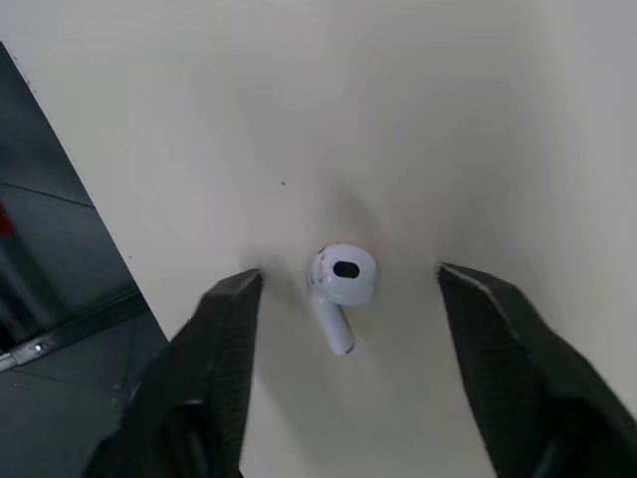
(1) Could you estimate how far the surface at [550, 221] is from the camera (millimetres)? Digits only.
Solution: 102
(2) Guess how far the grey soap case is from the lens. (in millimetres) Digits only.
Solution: Grey soap case not found.
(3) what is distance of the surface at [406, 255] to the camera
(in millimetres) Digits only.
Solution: 103
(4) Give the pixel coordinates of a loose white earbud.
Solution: [338, 285]
